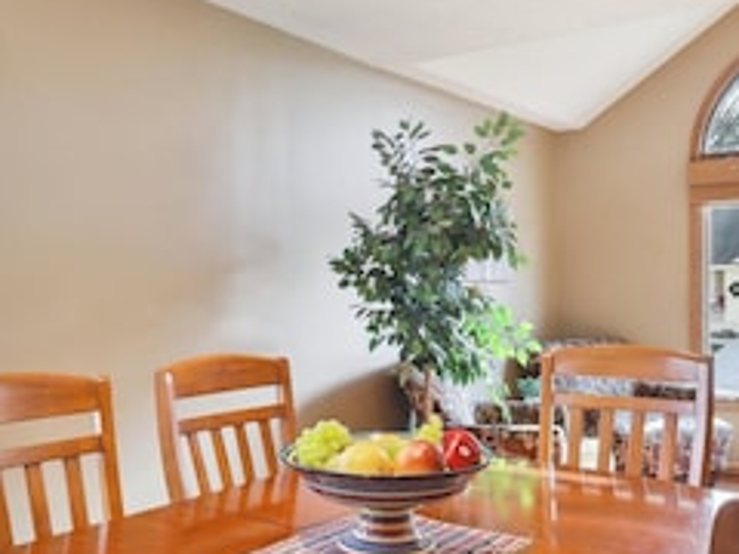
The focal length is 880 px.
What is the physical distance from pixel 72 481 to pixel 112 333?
4.54 feet

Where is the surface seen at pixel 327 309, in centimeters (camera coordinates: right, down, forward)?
(-21, 15, 412)

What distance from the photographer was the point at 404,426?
4.64 m

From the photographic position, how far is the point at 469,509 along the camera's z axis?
1802mm

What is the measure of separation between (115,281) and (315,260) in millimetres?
1200

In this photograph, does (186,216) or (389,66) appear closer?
(186,216)

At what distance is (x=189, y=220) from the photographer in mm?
3330

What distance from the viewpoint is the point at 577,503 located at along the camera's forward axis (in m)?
1.86

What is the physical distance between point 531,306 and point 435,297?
9.10 ft

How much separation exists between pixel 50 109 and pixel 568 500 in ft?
6.60

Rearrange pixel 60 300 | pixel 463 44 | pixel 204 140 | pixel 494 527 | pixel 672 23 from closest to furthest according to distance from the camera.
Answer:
pixel 494 527 < pixel 60 300 < pixel 204 140 < pixel 463 44 < pixel 672 23

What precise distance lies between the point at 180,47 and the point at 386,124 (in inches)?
59.9

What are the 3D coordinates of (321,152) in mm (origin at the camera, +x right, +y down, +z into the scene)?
(-239, -574, 4067)

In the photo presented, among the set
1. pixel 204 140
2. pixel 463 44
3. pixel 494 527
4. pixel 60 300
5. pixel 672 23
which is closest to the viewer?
pixel 494 527

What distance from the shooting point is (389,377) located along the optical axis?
4.58 metres

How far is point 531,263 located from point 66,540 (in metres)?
5.19

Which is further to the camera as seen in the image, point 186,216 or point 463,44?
point 463,44

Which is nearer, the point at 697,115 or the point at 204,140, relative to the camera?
the point at 204,140

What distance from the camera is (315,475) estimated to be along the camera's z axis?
1.40 meters

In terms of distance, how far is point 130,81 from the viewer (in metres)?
3.09

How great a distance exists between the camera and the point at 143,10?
315 cm

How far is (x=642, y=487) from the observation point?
2.01 metres

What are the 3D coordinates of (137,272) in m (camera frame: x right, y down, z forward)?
(-0.85, -0.02, 3.10)
